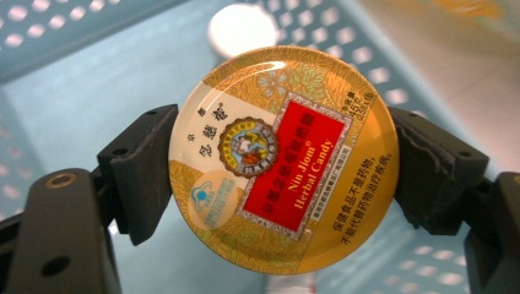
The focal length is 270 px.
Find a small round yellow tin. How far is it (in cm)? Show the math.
Pixel: (283, 151)
Edge pixels: (169, 160), (397, 160)
Apparent size = 397 − 169 = 228 px
Real size ≈ 6.1 cm
Depth = focal length × real size ÷ apparent size = 270 × 6.1 ÷ 228 = 7.2 cm
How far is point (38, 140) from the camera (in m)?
0.185
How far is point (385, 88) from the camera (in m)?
0.150
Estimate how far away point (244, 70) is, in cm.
7.1
